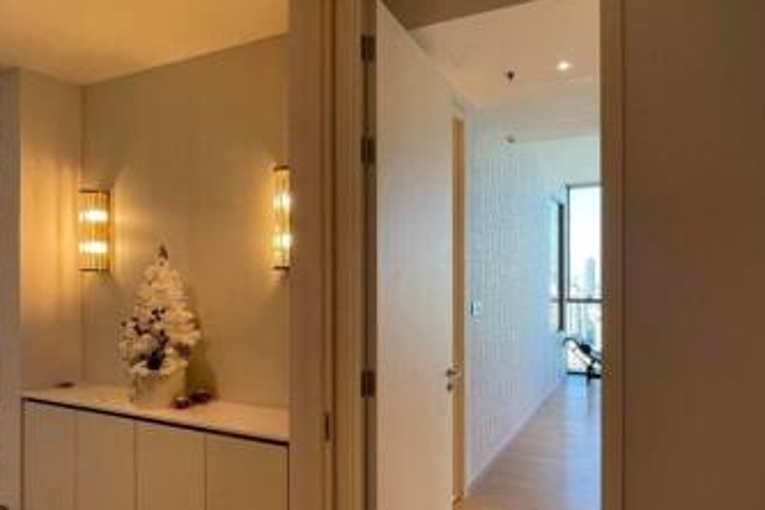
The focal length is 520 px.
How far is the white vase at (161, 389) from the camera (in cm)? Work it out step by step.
Edge pixels: (131, 396), (186, 387)
Actual size ≈ 25.5 cm
Size in pixels = sqrt((186 - 131)^2 + (396 - 387)^2) = 56 px
Depth = focal length * actual size / size in pixels = 520 * 25.5 / 56 = 236.8 cm
